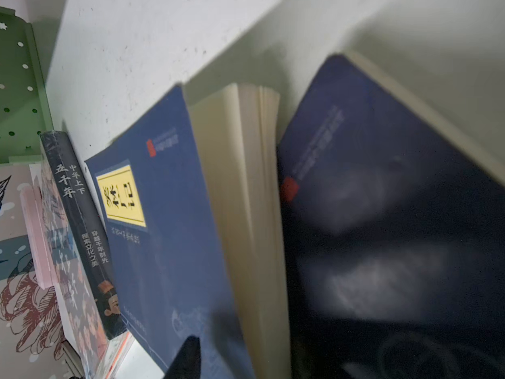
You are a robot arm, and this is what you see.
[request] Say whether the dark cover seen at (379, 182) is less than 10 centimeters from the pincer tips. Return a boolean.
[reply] True
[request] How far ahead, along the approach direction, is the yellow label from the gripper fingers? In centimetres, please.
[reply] 7.6
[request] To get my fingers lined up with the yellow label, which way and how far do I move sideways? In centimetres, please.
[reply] left 6.9
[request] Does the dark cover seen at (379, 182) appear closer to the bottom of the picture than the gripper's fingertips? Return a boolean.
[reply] False
